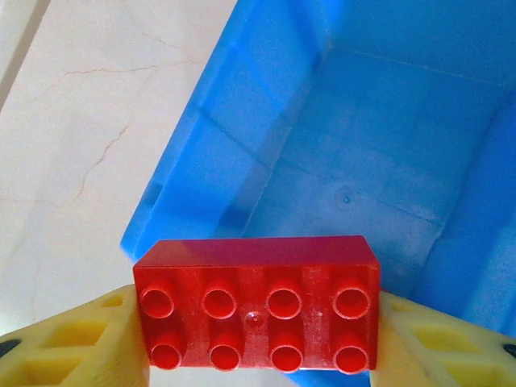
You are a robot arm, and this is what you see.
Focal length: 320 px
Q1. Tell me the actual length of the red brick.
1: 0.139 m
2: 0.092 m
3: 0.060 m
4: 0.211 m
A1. 3

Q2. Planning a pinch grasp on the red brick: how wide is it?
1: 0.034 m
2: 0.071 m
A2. 1

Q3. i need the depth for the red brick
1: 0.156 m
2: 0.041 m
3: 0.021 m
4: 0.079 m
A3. 4

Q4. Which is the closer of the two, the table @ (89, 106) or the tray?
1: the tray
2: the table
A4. 1

